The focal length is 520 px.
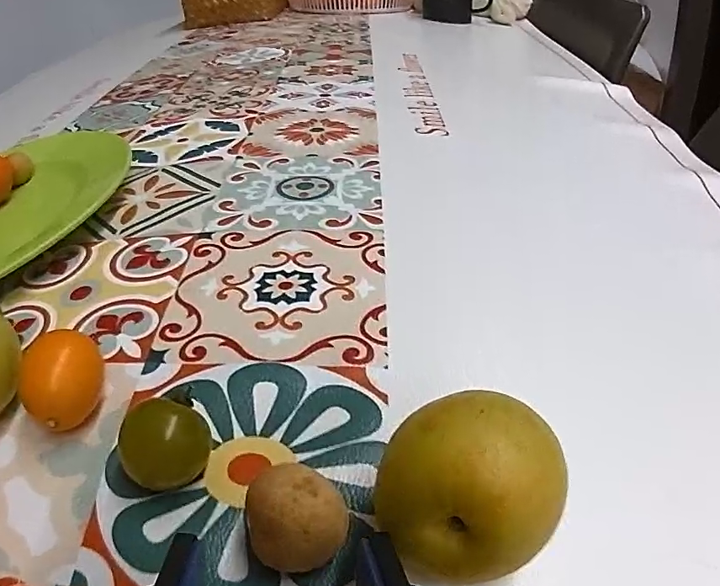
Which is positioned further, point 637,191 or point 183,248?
point 637,191

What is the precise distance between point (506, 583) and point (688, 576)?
6.5 cm

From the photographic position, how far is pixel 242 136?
357 mm

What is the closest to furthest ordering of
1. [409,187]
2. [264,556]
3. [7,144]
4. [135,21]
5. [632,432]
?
1. [264,556]
2. [632,432]
3. [409,187]
4. [7,144]
5. [135,21]

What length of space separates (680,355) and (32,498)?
0.855ft

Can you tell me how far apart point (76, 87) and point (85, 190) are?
0.409 metres

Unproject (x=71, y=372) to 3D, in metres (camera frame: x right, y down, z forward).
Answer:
(-0.094, 0.023, 0.150)

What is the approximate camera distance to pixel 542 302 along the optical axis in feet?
0.710

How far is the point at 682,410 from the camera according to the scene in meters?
0.173

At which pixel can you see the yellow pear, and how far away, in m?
(471, 486), 0.102 m

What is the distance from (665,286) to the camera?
23.4cm

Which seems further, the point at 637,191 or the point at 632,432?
the point at 637,191

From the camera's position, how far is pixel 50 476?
144 millimetres

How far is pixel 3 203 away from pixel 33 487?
0.248m

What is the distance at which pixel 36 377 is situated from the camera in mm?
146

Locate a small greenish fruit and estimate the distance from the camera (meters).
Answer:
[21, 167], 0.307 meters

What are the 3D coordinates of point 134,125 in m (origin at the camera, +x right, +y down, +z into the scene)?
(-0.183, -0.151, 0.399)

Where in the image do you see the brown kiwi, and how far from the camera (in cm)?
(296, 517), 11.3 cm

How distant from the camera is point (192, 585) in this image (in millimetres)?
91

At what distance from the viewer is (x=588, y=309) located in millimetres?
215
